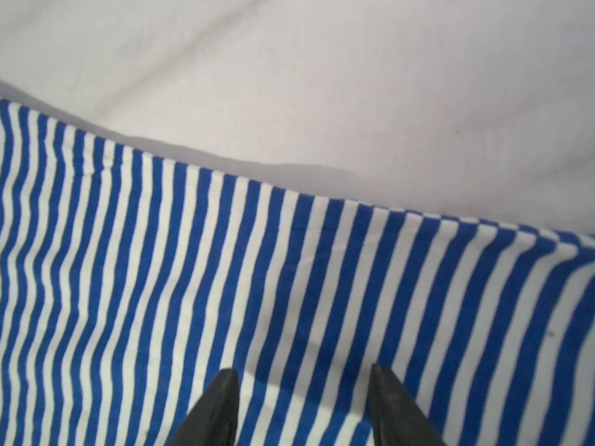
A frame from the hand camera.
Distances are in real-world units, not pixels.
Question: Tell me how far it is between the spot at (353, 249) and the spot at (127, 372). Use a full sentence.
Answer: A string stretched from the spot at (353, 249) to the spot at (127, 372) would measure 104 millimeters.

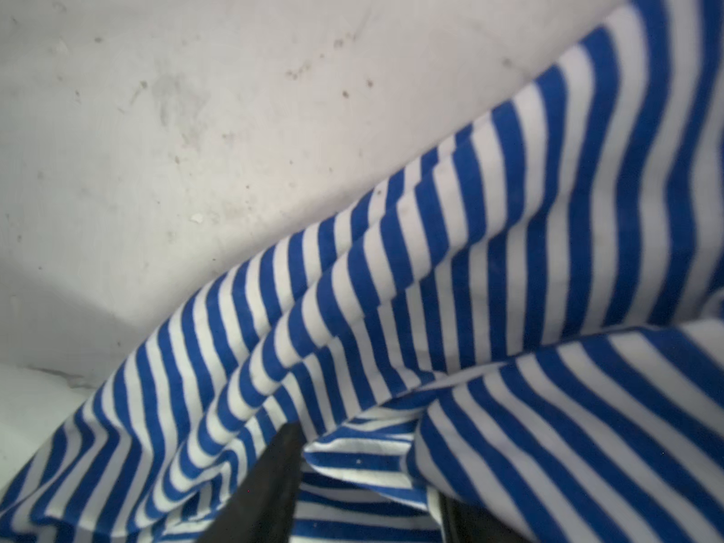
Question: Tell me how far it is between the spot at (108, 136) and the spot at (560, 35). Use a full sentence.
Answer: A string stretched from the spot at (108, 136) to the spot at (560, 35) would measure 142 millimeters.

